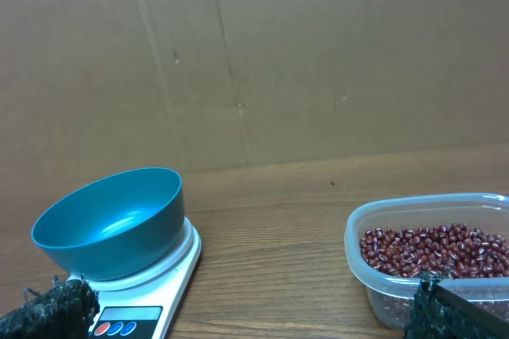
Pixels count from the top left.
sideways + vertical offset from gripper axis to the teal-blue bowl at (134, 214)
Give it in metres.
left: 0.171 m, down: 0.158 m
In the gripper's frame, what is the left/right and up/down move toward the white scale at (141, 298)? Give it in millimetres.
left: 121 mm, down: 180 mm
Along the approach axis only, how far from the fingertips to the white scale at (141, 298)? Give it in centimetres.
18.0 cm
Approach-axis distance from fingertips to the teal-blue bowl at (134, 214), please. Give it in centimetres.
31.1 cm
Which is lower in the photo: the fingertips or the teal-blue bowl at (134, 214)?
the fingertips
